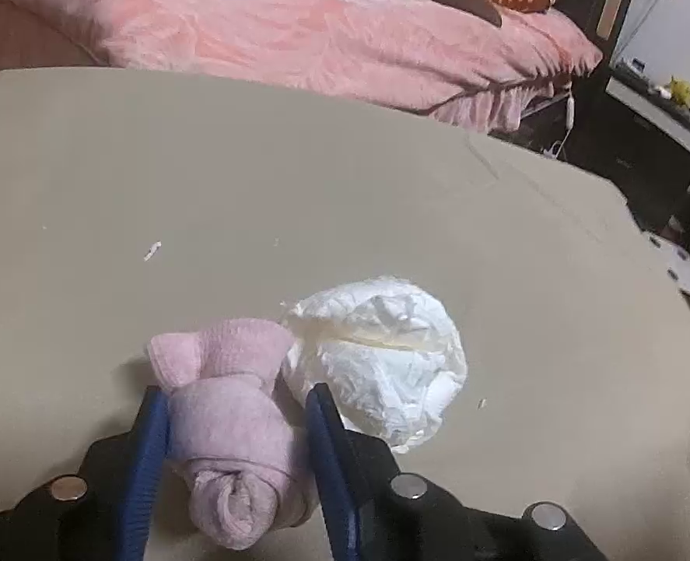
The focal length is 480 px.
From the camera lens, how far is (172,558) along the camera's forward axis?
111mm

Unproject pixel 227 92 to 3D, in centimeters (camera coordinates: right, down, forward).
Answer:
(-8.1, -13.8, 32.2)

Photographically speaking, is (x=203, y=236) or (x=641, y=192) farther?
(x=641, y=192)

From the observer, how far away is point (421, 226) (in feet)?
0.852

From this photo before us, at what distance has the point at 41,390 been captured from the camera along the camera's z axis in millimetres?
132

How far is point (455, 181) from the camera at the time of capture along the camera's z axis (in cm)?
30.8

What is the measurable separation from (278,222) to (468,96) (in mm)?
760

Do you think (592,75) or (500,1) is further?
(592,75)

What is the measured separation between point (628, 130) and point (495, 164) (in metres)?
1.641

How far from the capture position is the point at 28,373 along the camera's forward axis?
0.135 m

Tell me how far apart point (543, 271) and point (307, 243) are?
0.142 metres

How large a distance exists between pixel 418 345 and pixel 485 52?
2.882 ft

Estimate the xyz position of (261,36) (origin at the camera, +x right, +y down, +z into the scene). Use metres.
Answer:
(-0.082, -0.275, 0.482)

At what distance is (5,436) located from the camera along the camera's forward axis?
11.6 cm

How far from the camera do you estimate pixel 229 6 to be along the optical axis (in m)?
0.471

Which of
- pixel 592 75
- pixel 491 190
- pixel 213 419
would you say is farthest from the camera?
pixel 592 75

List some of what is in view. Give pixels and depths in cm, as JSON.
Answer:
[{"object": "white crumpled wad", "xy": [381, 359], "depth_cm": 13.8}, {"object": "pink rolled cloth", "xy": [237, 445], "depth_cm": 10.7}]

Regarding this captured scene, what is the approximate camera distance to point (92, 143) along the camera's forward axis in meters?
0.240
